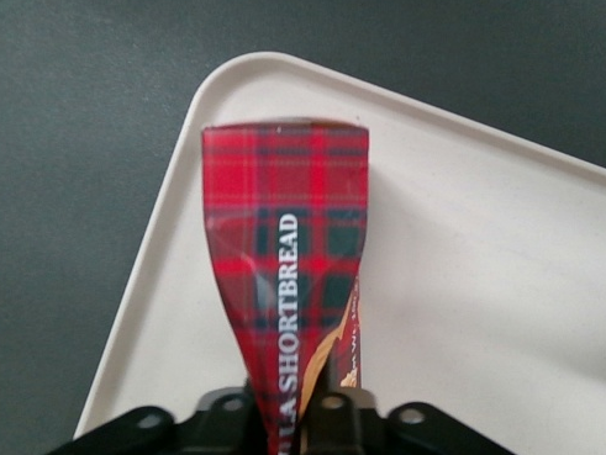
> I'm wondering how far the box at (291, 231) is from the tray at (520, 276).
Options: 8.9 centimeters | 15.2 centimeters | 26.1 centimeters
15.2 centimeters
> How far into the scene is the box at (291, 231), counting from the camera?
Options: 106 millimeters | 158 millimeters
106 millimeters
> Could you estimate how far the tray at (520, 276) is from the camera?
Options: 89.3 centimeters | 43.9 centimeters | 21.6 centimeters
21.6 centimeters
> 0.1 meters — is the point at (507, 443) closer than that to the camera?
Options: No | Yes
No
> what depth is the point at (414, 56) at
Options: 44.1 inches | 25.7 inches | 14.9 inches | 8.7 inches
8.7 inches
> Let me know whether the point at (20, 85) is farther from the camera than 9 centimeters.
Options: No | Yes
Yes
